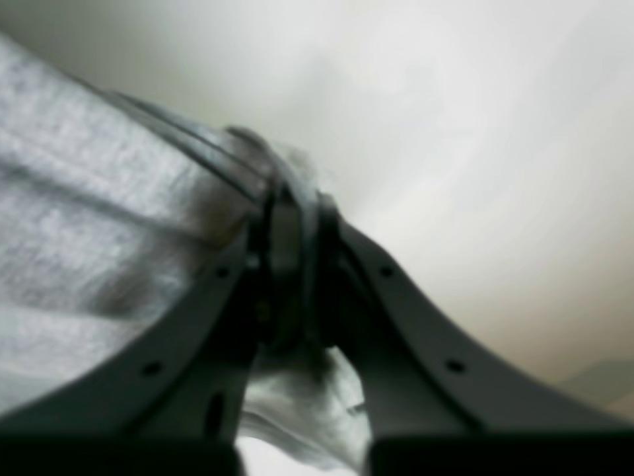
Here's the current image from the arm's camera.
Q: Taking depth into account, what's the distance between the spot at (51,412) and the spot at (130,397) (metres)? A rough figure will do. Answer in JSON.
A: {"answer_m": 0.01}
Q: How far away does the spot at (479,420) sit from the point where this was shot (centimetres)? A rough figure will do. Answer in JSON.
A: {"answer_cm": 5}
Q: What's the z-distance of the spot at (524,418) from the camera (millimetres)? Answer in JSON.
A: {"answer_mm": 50}
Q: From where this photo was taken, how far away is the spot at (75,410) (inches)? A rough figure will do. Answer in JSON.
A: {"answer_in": 2}
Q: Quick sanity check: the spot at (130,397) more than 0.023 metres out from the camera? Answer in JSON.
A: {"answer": true}
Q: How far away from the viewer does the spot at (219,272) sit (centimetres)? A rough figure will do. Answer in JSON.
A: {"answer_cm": 9}
